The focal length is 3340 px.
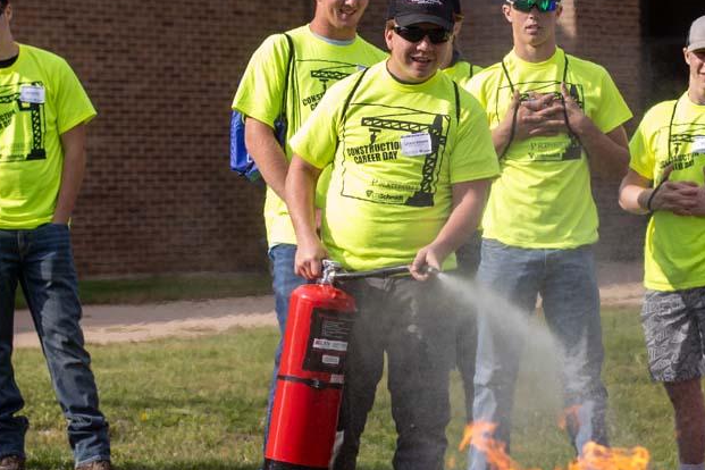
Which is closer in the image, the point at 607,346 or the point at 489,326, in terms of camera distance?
the point at 489,326

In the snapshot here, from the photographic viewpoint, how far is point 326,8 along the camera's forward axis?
14.0 metres

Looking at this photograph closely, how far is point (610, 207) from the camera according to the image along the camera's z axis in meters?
39.4

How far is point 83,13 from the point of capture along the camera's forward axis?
40025 mm

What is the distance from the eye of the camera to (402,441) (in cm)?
1233

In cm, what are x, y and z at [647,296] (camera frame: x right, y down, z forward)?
(129, 27, 1458)

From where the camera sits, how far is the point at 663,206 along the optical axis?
14.2 meters

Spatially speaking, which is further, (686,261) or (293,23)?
(293,23)

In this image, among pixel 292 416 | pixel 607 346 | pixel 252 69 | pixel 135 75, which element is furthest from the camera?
pixel 135 75

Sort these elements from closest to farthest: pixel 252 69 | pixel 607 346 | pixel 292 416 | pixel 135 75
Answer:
1. pixel 292 416
2. pixel 252 69
3. pixel 607 346
4. pixel 135 75

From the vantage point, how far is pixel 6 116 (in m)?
15.8

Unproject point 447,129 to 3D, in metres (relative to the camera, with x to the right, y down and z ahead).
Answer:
(0.35, -0.38, 12.20)

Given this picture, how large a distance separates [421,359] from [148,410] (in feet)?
28.4

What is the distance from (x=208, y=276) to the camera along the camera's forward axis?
41.6m

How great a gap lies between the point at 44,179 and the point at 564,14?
25.4m

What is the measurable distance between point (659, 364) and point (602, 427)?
598 millimetres

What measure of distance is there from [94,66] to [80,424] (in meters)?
24.5

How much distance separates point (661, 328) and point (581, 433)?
754 mm

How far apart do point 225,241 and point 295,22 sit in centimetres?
298

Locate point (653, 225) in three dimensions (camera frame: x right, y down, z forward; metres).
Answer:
(1.31, -0.04, 14.53)

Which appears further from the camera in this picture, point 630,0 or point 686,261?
point 630,0

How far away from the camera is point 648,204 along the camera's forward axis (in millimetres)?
14232

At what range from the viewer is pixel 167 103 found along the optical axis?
1633 inches
